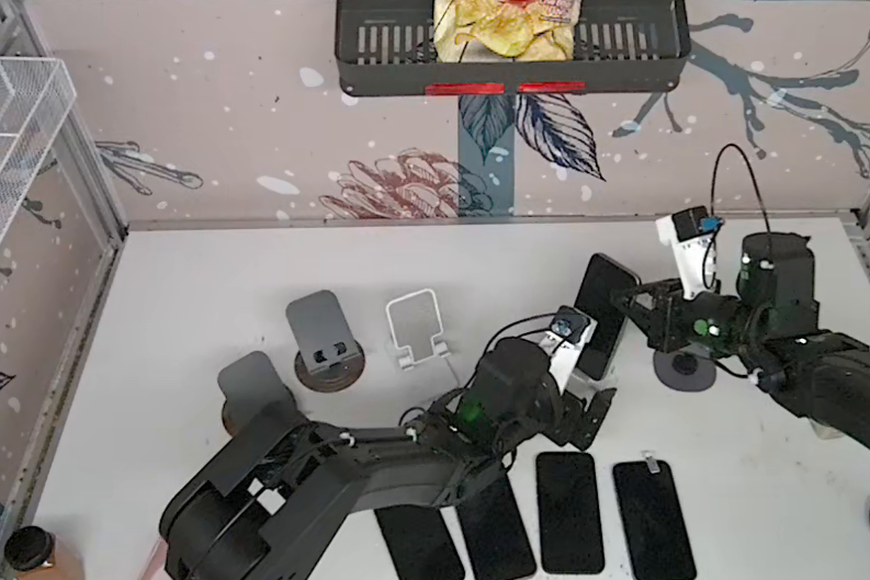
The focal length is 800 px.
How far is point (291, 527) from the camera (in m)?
0.514
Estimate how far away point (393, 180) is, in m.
1.222
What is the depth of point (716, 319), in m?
0.796
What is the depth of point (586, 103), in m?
1.128
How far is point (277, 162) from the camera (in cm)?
119.5
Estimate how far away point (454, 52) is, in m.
0.897
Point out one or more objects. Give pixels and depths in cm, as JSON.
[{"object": "grey round phone stand", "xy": [689, 376], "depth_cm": 105.8}, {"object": "purple edged phone on stand", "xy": [498, 548], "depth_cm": 90.2}, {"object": "black phone", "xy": [648, 502], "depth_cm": 97.6}, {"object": "white wire phone stand", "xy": [415, 321], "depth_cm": 99.7}]
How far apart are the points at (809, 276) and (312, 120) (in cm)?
70.9
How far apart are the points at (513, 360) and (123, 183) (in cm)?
76.6
